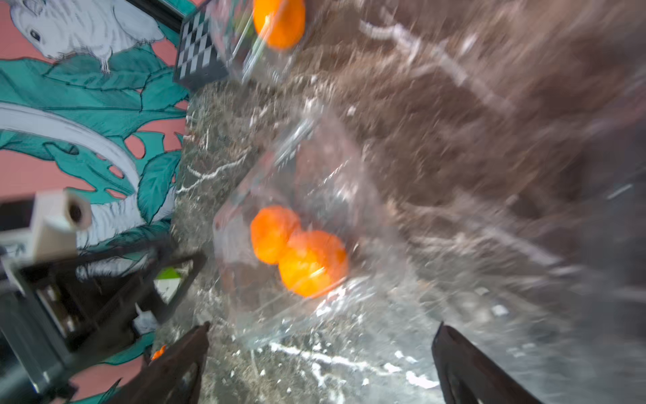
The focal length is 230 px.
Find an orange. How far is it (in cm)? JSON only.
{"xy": [313, 264], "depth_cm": 17.7}
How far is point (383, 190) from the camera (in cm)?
19.7
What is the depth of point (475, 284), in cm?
14.9
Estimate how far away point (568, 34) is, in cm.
13.4
